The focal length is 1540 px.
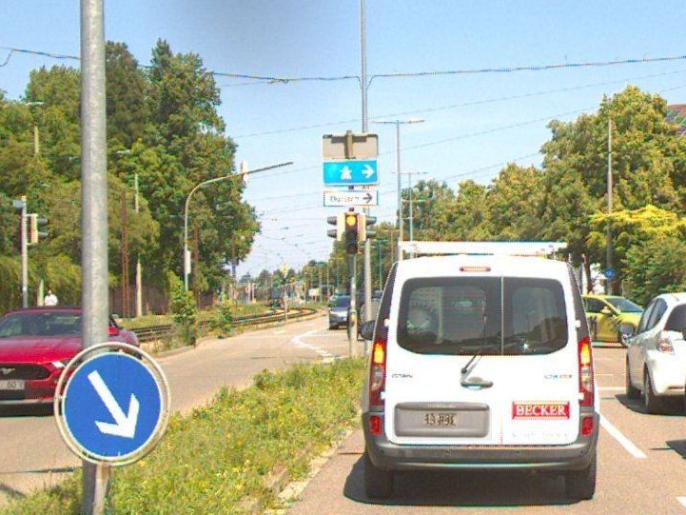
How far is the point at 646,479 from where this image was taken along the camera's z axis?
40.7 ft

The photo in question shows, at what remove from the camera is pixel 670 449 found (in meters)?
15.0

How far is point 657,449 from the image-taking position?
14843 mm

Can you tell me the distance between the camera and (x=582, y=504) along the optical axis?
11.1m

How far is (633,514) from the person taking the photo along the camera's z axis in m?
10.5

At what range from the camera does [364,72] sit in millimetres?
35457

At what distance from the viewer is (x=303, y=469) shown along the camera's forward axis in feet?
41.8

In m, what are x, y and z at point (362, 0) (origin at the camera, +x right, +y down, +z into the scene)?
(0.48, -5.61, 35.56)

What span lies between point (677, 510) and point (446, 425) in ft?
5.80

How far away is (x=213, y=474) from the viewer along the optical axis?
11232mm

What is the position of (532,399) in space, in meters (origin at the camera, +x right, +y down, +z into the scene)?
(1.36, 0.97, 10.99)

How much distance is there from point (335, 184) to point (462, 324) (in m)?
20.3

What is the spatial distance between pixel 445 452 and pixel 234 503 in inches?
67.2

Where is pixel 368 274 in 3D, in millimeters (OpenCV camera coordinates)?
(612, 376, 35366)

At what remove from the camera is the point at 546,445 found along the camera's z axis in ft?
36.1

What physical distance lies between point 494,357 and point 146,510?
9.49 feet
